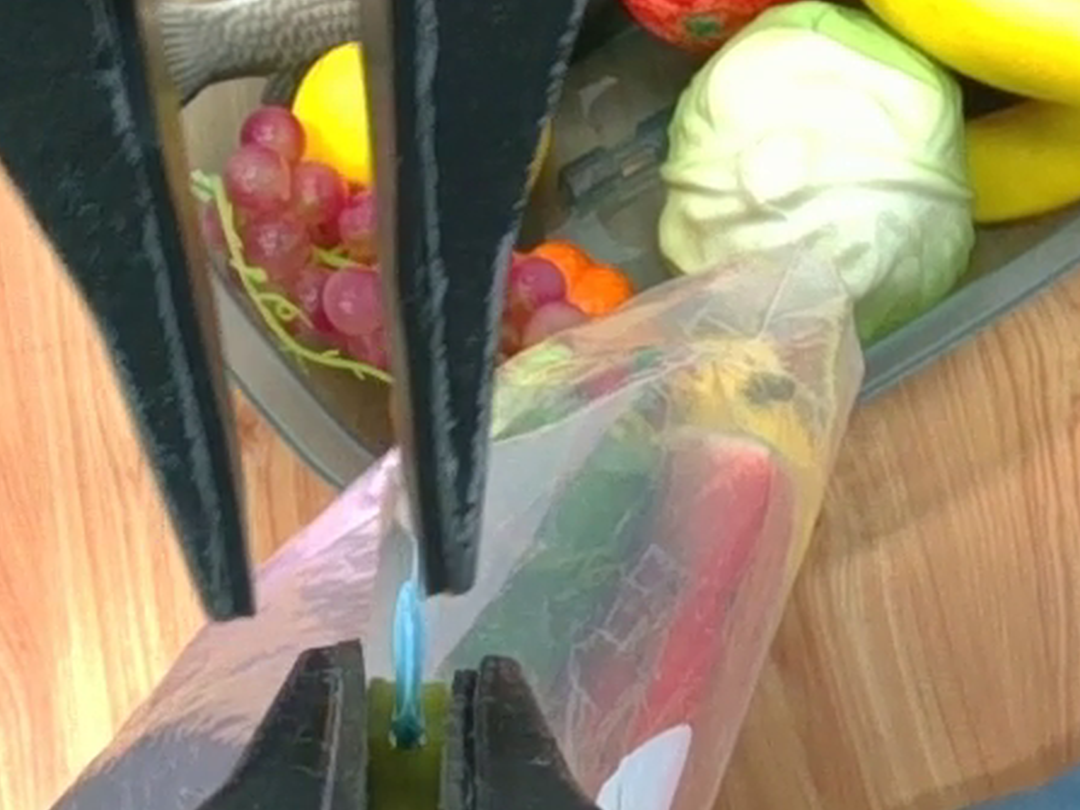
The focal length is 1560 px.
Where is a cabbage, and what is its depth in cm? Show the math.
Position in the image: (817, 117)
Edges: (678, 107), (970, 216)
Apparent span = sqrt((970 - 678)^2 + (216 - 107)^2) = 312 px
Actual span: about 8.4 cm
Depth = focal length * actual span / apparent span = 1560 * 8.4 / 312 = 42.0 cm
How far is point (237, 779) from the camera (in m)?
0.113
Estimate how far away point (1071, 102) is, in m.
0.410
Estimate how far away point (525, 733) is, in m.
0.125
